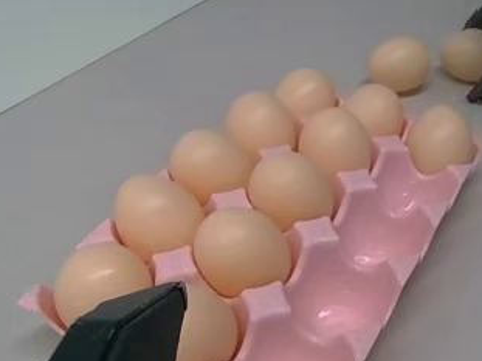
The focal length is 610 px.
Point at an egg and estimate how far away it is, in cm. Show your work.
Location: (103, 271)
Endpoints: (55, 295), (136, 257)
Apparent size = √((136 − 55)² + (295 − 257)²) = 89 px
Actual size ≈ 3.3 cm
Distance from the camera = focal length × actual size / apparent size = 610 × 3.3 / 89 = 22.6 cm
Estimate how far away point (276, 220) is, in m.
0.279
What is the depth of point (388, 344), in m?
0.263
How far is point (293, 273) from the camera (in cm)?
26.4
